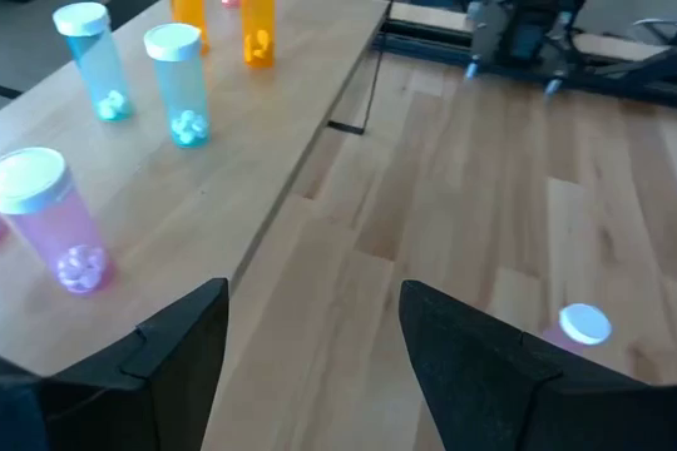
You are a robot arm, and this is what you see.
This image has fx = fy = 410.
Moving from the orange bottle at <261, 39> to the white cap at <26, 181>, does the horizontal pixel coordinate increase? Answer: No
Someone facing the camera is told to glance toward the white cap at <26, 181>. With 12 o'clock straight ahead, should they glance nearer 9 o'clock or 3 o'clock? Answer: 3 o'clock
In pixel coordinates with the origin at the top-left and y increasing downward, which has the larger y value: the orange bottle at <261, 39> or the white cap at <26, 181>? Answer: The white cap
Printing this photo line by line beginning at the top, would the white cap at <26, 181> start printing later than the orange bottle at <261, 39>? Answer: Yes
